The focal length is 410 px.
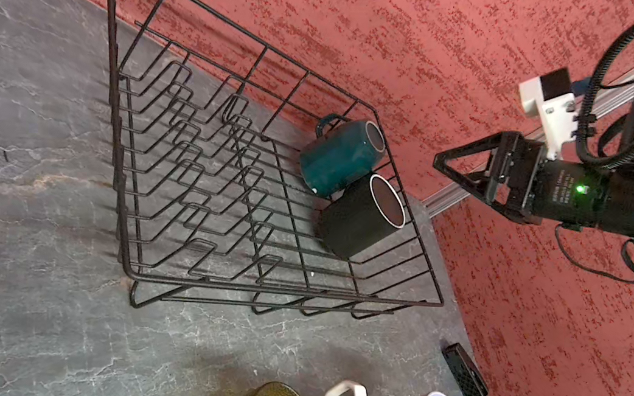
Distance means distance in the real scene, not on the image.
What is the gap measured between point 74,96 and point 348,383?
40.2 cm

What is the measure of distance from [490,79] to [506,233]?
0.327 m

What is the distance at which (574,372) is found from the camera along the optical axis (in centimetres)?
76.7

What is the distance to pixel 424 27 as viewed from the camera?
681 millimetres

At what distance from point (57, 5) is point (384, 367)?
2.020ft

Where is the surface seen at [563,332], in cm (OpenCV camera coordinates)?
(46.8, 24.4, 80.1)

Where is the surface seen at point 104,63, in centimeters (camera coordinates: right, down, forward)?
(-25.6, -14.9, 49.1)

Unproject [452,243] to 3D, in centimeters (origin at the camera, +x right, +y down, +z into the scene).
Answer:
(32.4, 10.8, 101.6)

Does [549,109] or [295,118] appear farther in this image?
[295,118]

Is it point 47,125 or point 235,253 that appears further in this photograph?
point 235,253

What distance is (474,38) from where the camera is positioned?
716 mm

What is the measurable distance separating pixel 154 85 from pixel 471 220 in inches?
30.20

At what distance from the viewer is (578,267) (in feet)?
2.693

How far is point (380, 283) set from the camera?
2.320 feet

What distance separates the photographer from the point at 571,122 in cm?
44.0

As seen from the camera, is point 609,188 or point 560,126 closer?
point 609,188

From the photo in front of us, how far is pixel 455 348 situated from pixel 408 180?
388mm

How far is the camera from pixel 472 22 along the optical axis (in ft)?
2.264

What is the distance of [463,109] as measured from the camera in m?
0.842

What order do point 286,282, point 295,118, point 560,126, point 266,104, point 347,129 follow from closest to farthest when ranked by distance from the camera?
point 560,126
point 286,282
point 347,129
point 266,104
point 295,118

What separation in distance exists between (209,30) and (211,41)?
17 mm

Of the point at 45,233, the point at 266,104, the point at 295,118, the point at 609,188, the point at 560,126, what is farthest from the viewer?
the point at 295,118

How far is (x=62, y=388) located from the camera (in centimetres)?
29.1
